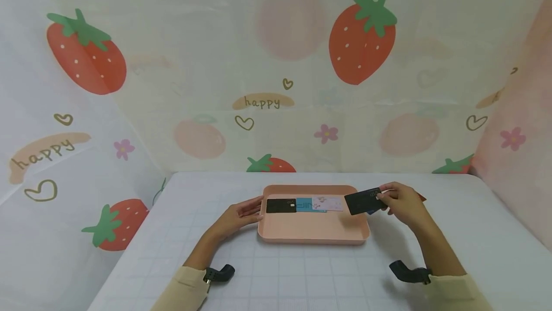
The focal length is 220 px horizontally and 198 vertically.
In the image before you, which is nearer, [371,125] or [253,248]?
[253,248]

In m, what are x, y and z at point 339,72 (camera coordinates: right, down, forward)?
(0.151, -0.218, 0.528)

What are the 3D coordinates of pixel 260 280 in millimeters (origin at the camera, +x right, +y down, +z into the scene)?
(-35, 304, 490)

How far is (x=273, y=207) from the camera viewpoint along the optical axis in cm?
64.3

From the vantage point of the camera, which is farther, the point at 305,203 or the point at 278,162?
the point at 278,162

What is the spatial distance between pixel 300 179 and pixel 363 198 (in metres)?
0.221

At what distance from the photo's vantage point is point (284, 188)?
68.8cm

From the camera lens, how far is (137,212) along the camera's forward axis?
0.680m

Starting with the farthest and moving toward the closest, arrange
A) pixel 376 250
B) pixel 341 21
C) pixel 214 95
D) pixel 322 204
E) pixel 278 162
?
1. pixel 278 162
2. pixel 322 204
3. pixel 214 95
4. pixel 376 250
5. pixel 341 21

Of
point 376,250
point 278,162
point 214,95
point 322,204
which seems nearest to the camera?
point 376,250

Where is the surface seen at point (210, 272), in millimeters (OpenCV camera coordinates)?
(-138, 274, 473)

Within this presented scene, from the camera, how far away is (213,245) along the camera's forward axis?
522 mm

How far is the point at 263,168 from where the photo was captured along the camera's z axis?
0.763 meters

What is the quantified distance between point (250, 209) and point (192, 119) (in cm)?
32.6

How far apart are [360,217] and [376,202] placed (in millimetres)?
85

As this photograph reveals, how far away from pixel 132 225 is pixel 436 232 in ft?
2.515

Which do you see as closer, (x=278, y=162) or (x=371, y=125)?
(x=371, y=125)

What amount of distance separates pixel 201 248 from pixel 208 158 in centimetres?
33.8

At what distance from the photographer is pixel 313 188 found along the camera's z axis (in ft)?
2.264

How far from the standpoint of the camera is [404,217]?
1.414 feet

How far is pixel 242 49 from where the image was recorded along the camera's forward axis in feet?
1.644

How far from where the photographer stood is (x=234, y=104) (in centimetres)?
59.8

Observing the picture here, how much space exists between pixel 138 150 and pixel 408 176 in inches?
33.91
